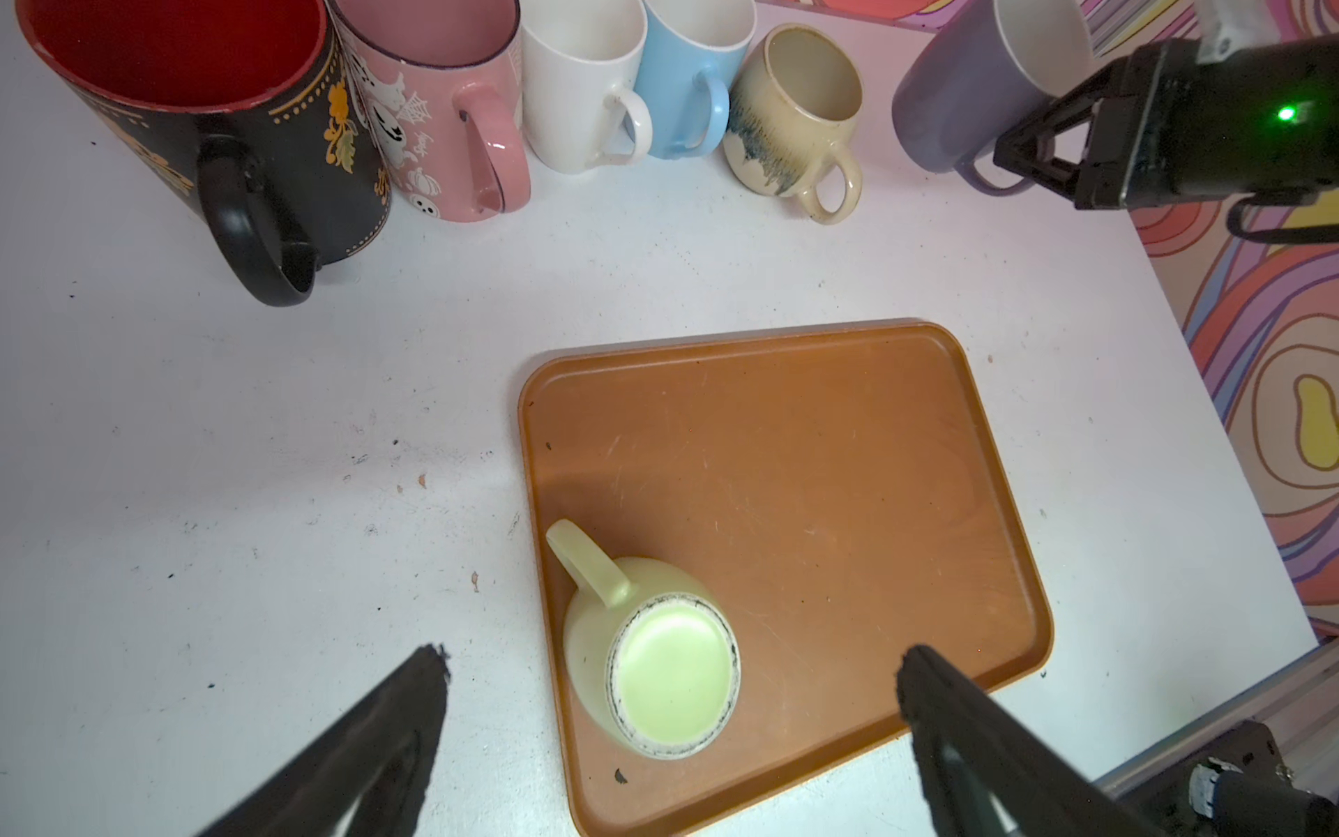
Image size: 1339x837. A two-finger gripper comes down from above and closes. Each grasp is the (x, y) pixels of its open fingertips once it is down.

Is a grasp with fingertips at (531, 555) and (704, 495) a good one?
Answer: No

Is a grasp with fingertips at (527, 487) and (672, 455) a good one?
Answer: No

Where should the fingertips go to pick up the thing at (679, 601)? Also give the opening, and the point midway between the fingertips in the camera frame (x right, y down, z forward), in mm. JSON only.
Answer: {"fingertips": [[557, 640], [717, 588]], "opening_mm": 79, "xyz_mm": [-14, 89, 220]}

